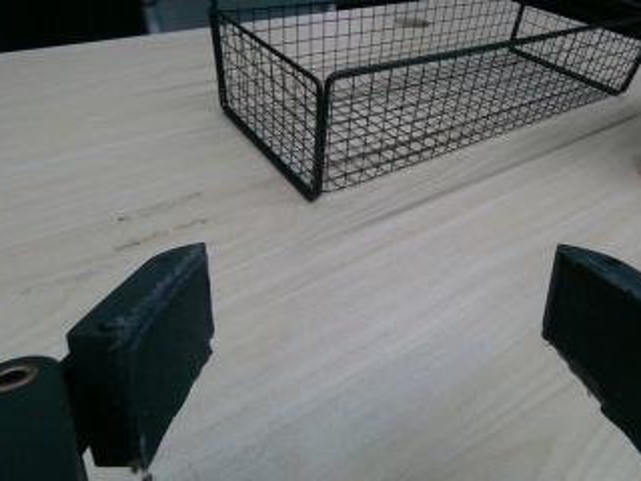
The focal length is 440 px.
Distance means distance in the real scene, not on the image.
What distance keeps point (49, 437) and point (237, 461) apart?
0.425 feet

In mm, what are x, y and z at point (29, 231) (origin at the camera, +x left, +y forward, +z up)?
(166, 254, 5)

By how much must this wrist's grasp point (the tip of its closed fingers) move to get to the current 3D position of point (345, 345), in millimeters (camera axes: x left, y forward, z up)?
(3, 90, -42)

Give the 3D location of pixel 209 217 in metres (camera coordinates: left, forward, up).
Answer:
(0.067, 0.267, 0.014)

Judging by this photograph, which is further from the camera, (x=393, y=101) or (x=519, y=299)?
(x=393, y=101)

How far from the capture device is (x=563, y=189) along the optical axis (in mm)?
298

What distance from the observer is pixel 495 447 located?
168 millimetres

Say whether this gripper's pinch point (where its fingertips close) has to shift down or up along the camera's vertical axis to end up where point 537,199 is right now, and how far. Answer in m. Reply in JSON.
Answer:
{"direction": "up", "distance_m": 0.036}

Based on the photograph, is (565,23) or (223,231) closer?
(223,231)

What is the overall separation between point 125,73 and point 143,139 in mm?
129

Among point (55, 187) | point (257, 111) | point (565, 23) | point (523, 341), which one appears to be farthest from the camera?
point (565, 23)

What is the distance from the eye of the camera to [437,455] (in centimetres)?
16.6

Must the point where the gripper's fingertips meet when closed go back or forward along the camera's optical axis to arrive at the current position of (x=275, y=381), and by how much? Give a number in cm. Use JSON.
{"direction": "forward", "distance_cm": 7.6}

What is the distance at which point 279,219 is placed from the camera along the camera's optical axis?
0.268 meters

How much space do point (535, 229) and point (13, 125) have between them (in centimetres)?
38.4

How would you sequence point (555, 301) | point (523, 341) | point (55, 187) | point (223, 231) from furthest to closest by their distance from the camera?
point (55, 187) → point (223, 231) → point (523, 341) → point (555, 301)

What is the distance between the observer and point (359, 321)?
0.213 metres

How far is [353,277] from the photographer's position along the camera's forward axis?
9.22 inches

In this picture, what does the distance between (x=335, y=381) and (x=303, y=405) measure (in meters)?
0.017

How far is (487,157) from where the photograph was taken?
12.85 inches

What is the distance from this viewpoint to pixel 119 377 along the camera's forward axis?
65 millimetres

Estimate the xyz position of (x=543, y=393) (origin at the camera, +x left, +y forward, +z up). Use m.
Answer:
(-0.098, 0.185, -0.067)

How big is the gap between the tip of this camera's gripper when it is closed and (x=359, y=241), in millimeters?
142

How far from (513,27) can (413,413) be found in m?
0.512

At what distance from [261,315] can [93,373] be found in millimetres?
150

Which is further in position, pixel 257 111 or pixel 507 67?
pixel 507 67

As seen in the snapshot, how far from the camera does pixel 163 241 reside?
251 millimetres
